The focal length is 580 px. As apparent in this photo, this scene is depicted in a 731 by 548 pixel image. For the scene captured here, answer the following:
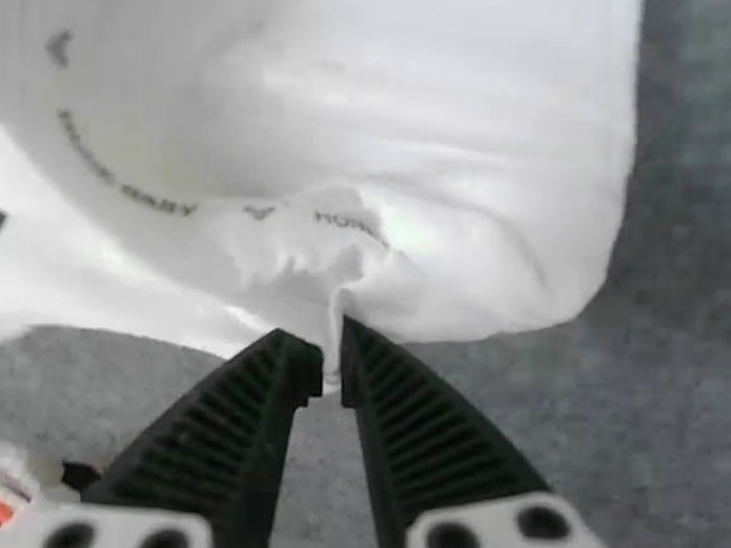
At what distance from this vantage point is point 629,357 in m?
0.129

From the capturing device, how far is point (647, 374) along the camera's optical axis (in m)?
0.131

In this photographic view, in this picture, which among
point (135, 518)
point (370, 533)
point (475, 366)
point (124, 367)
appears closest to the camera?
point (135, 518)

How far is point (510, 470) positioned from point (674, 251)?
0.053m

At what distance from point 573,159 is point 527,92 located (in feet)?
0.048

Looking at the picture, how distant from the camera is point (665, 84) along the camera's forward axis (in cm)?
9.0

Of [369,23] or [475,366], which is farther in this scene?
[475,366]

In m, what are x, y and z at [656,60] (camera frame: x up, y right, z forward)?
(0.032, 0.044, 0.088)

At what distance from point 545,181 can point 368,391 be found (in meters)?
0.050

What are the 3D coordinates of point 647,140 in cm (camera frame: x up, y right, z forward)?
(2.2, 4.7, 9.6)

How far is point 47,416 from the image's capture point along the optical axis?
220 mm

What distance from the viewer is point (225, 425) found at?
0.096m

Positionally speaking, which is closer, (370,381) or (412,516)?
(412,516)

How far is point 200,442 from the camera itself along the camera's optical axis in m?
0.093

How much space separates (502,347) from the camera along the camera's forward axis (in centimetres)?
13.7

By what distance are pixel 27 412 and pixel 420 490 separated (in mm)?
194

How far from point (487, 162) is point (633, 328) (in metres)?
0.050

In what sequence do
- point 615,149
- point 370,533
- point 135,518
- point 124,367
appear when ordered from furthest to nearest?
point 370,533 → point 124,367 → point 615,149 → point 135,518

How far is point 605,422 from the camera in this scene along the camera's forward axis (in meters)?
0.145

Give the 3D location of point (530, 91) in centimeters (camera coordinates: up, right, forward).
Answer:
(3.1, 2.7, 9.6)

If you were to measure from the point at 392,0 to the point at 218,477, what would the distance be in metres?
0.079

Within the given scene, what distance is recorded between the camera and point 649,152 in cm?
9.8
